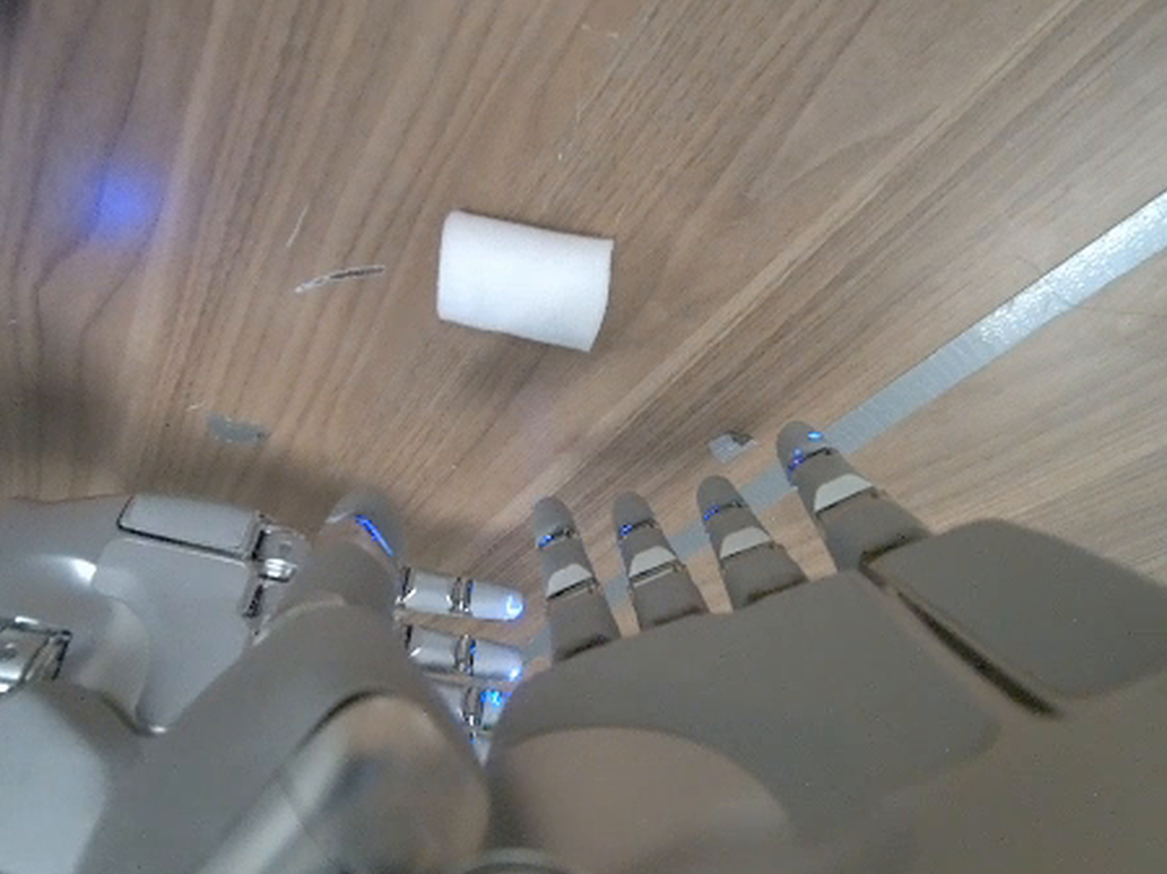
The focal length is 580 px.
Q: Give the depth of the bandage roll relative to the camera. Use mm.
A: About 180mm.
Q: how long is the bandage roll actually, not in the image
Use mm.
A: About 54mm.
